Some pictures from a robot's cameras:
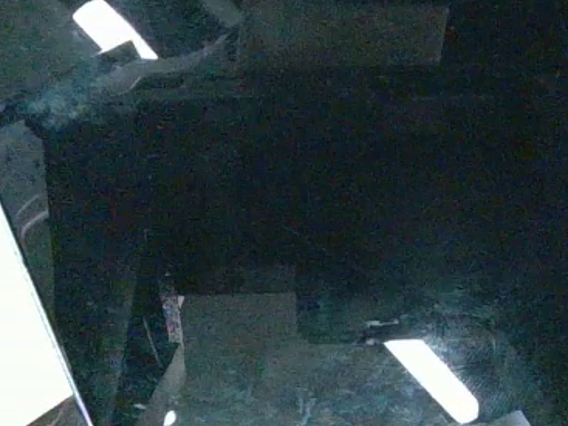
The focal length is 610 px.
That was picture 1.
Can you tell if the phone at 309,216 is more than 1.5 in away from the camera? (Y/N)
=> Y
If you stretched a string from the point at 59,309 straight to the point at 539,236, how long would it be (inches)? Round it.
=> 2
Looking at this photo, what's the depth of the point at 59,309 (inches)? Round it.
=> 3
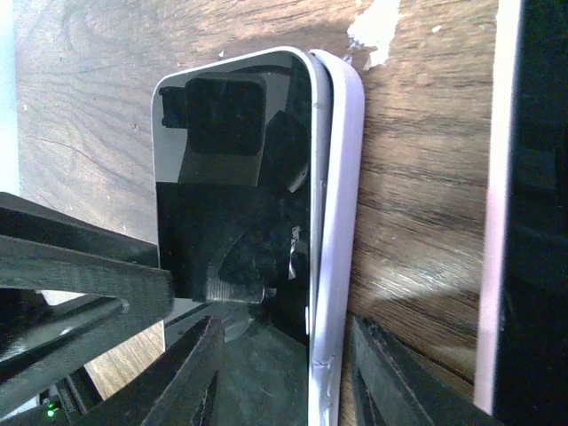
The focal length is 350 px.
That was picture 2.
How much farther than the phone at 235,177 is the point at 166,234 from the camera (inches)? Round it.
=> 1
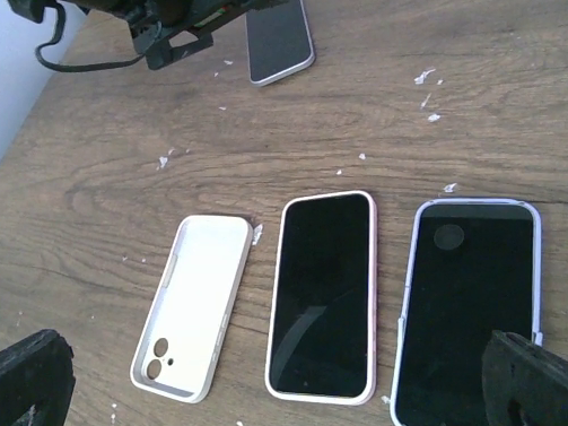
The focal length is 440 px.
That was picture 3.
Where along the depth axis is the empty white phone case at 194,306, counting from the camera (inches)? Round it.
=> 15
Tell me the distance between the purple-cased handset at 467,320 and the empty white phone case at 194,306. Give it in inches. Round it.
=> 8
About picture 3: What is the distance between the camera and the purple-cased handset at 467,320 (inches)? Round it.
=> 11
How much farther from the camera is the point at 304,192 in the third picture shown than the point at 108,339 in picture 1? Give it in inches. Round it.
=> 12
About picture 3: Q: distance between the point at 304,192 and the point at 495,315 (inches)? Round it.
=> 7
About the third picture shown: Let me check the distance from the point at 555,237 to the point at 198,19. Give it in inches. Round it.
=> 11
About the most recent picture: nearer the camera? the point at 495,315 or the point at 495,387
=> point at 495,387
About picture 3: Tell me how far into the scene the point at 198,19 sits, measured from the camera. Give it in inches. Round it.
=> 12
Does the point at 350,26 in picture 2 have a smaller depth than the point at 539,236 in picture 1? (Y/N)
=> N
